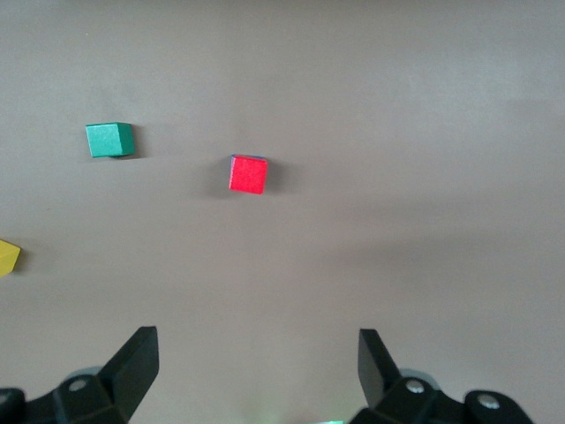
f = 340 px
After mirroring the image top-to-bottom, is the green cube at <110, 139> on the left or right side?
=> Left
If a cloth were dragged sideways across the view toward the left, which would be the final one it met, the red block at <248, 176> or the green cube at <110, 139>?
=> The green cube
